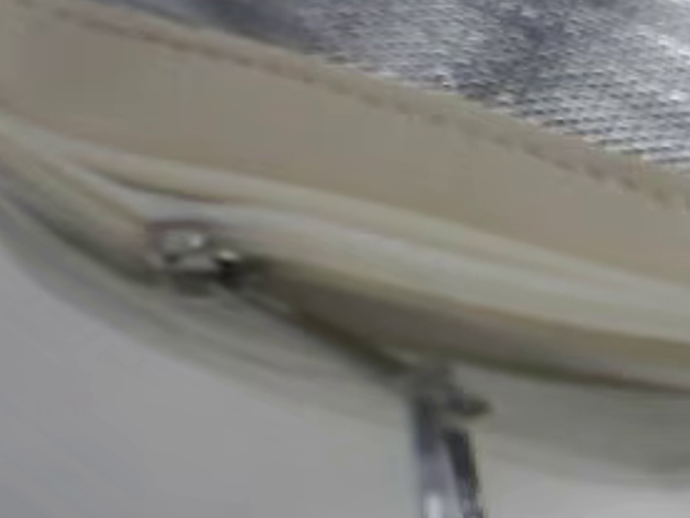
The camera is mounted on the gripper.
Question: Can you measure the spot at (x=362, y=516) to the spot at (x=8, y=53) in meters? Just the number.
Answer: 0.147

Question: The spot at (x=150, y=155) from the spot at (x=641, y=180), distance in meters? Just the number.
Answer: 0.050

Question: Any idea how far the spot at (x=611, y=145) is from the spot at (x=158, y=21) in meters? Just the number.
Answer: 0.049

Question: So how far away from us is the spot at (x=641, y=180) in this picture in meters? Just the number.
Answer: 0.126

